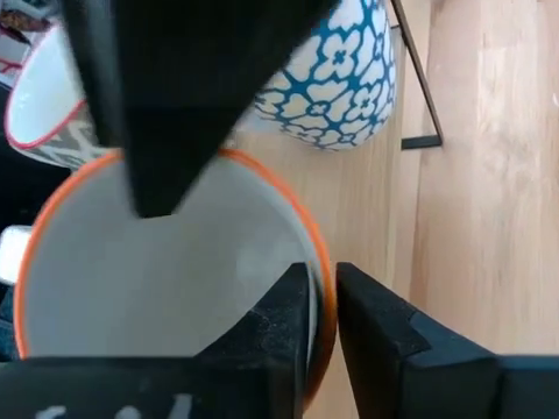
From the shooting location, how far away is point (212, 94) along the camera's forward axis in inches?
3.22

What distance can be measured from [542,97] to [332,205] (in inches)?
9.24

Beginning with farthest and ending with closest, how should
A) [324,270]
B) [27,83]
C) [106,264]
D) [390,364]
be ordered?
[27,83] → [106,264] → [324,270] → [390,364]

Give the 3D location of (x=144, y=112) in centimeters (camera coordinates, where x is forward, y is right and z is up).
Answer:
(7.8, -2.8, 2.0)

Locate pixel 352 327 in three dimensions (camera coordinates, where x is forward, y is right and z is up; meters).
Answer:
(0.087, 0.017, -0.027)

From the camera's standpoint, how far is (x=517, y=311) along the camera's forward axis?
0.875 ft

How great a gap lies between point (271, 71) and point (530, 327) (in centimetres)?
27.6

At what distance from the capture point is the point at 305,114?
168mm

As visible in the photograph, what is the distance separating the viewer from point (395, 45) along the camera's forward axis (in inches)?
8.47

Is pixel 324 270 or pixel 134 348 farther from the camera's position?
pixel 134 348

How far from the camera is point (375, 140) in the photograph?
205 mm

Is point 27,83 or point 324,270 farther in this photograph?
point 27,83

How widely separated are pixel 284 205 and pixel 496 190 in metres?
0.27

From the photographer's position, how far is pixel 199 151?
3.66 inches

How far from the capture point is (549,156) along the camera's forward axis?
289mm

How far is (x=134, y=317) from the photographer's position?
0.411 feet

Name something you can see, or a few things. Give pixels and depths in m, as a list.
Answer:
- blue-flowered mug (334,70): 0.149 m

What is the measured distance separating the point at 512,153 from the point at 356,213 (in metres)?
0.19
